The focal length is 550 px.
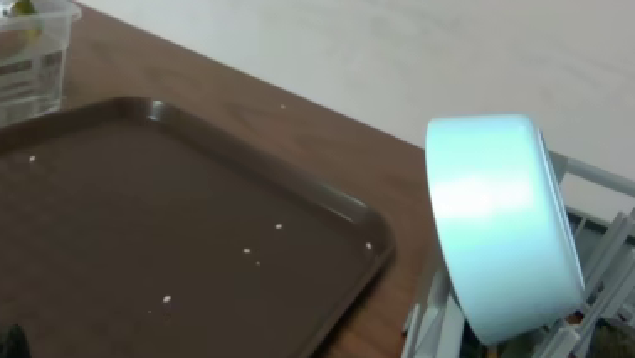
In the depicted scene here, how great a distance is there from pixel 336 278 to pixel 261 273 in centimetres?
5.5

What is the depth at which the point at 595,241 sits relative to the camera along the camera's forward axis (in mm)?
448

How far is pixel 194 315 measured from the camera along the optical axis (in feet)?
1.075

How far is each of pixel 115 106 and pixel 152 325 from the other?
266 mm

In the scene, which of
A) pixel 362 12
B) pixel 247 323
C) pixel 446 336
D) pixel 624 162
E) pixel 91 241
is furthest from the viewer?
pixel 362 12

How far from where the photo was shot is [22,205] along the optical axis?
0.370 m

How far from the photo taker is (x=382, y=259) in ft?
1.375

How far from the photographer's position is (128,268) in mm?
346

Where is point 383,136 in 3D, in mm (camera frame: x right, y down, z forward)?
(77, -49, 635)

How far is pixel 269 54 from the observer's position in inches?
26.57

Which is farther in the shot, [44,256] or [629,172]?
[629,172]

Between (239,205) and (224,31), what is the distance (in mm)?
332

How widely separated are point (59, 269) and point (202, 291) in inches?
3.43

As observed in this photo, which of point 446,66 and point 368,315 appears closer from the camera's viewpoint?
point 368,315

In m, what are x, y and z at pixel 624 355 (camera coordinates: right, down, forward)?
(0.047, 0.027, 0.085)

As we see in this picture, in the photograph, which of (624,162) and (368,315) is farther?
(624,162)

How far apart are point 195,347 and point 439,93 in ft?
1.339

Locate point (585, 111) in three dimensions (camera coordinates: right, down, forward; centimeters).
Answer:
(27.2, -6.8, 55.4)

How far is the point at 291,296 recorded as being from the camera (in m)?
0.365

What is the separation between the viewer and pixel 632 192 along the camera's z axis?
16.91 inches

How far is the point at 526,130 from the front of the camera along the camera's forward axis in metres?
0.257

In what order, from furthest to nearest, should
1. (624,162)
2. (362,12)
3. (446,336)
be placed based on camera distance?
(362,12)
(624,162)
(446,336)

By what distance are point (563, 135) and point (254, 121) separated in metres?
0.325
